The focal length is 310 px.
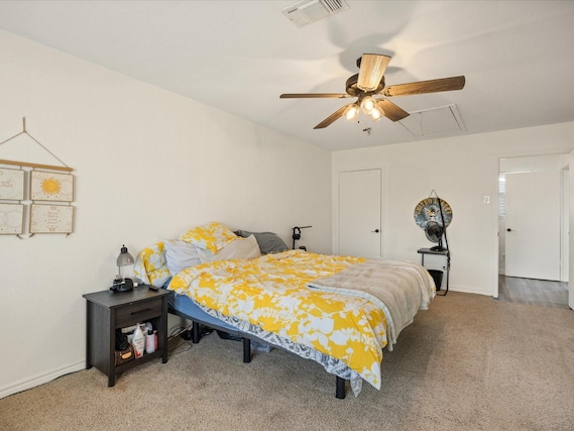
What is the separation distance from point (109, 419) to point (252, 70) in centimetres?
267

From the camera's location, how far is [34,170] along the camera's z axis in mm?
2158

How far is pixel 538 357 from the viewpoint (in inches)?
103

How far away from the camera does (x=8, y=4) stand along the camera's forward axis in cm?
179

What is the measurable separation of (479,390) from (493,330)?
133 centimetres

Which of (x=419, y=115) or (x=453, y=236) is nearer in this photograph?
(x=419, y=115)

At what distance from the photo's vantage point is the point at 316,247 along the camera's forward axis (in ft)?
17.8

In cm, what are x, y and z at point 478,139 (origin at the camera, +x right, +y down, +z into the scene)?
(286, -113, 461)

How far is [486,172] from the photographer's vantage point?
457 centimetres

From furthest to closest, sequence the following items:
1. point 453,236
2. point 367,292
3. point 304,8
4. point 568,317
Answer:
point 453,236 → point 568,317 → point 367,292 → point 304,8

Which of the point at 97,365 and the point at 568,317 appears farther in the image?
the point at 568,317

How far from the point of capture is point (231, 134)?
3.75m

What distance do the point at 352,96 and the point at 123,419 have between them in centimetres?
273

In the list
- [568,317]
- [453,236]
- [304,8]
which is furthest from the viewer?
[453,236]

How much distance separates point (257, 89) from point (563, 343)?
3.74 m

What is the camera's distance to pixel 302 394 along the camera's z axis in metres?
2.10

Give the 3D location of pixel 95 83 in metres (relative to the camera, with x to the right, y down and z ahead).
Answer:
(-1.58, -1.09, 2.49)

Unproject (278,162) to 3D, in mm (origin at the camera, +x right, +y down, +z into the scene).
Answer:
(-121, -791, 4526)

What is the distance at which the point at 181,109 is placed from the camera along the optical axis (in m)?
3.16

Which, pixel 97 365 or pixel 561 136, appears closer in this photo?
pixel 97 365

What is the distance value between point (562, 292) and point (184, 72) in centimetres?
602

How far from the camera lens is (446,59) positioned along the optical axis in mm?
2380

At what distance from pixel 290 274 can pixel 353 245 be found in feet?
10.4
